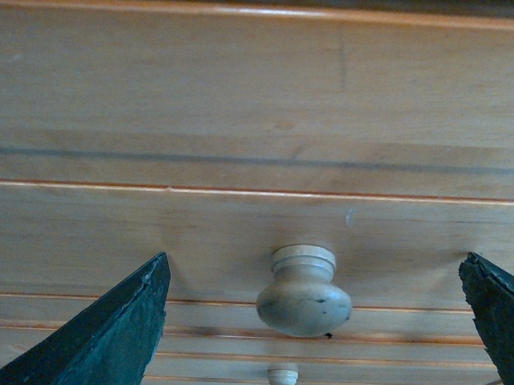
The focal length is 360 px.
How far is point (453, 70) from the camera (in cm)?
5.7
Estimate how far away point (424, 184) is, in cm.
7.6
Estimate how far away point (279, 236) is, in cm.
9.1
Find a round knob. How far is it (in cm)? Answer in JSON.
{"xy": [302, 305], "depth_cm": 8.3}
